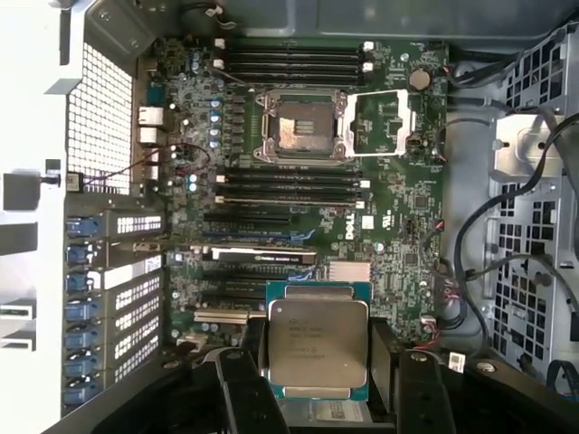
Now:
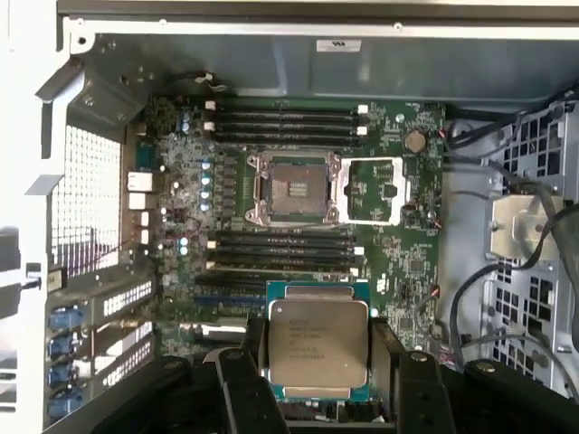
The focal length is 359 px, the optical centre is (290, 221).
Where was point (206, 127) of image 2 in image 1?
[216, 64]
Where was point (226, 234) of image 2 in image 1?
[234, 172]
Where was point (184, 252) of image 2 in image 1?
[193, 189]
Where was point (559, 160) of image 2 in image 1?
[561, 82]
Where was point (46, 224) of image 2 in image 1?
[65, 125]
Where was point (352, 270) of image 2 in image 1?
[358, 203]
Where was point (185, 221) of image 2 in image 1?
[194, 159]
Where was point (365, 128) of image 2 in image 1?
[370, 65]
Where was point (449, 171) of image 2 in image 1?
[452, 111]
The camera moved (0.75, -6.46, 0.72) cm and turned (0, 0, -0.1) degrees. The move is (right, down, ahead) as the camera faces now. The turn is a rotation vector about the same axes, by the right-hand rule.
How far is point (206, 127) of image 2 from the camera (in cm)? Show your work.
In image 1: (216, 64)
Lens distortion: small
With the camera's turn undone = (216, 64) rotated by (0, 0, 0.1) degrees = (216, 64)
Parallax in y = 64 - 127 = -63 px
Pixels from centre = 64 - 221 = -157 px
Depth = (focal length × move down - pixels from centre × move ahead) / parallax = (359 × (-6.46) - (-157) × 0.72) / (-63) = (-2319.14 - (-113.04)) / (-63) = -2206.1 / (-63) = 35.0 cm
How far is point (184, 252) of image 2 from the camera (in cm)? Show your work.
In image 1: (193, 189)
Lens distortion: small
With the camera's turn undone = (193, 189) rotated by (0, 0, 0.1) degrees = (193, 189)
Parallax in y = 189 - 252 = -63 px
Pixels from centre = 189 - 221 = -32 px
Depth = (focal length × move down - pixels from centre × move ahead) / parallax = (359 × (-6.46) - (-32) × 0.72) / (-63) = (-2319.14 - (-23.04)) / (-63) = -2296.1 / (-63) = 36.4 cm
